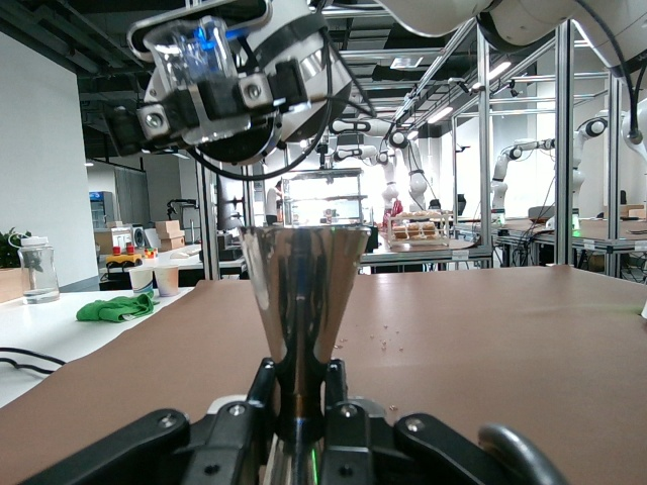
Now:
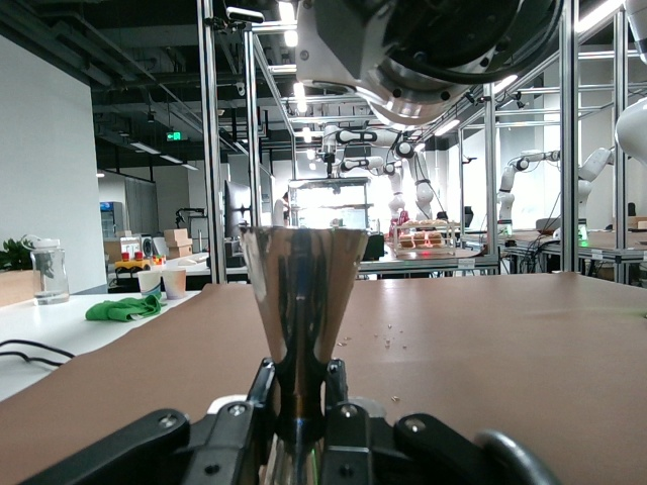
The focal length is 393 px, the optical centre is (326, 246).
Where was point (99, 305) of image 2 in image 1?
[90, 305]
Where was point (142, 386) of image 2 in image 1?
[135, 395]
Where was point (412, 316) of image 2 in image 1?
[408, 314]
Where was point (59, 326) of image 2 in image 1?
[49, 328]
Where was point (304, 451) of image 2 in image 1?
moved
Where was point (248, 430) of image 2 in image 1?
on the gripper
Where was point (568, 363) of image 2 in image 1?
[564, 365]
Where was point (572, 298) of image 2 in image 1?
[566, 293]
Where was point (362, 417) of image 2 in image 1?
on the gripper
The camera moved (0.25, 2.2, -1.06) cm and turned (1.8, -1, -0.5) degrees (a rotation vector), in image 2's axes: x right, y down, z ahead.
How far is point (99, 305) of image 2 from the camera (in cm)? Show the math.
Same point in image 1: (90, 305)
Lens distortion: small
Without the rotation = (90, 305) rotated by (-1.8, 1, 0.5) degrees = (98, 315)
Disparity in y = 315 − 305 = 10 px
Pixels from centre = 315 − 246 = 69 px
Depth = (focal length × move down − pixels from centre × move ahead) / disparity = (393 × 2.2 − 69 × (-1.06)) / 10 = (864.6 − (-73.14)) / 10 = 937.74 / 10 = 93.8 cm
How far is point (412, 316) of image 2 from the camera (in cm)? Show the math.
Same point in image 1: (408, 314)
Lens distortion: small
Without the rotation = (408, 314) rotated by (-1.8, 1, 0.5) degrees = (415, 328)
Disparity in y = 328 − 316 = 12 px
Pixels from centre = 328 − 246 = 82 px
Depth = (focal length × move down − pixels from centre × move ahead) / disparity = (393 × 2.2 − 82 × (-1.06)) / 12 = (864.6 − (-86.92)) / 12 = 951.52 / 12 = 79.3 cm
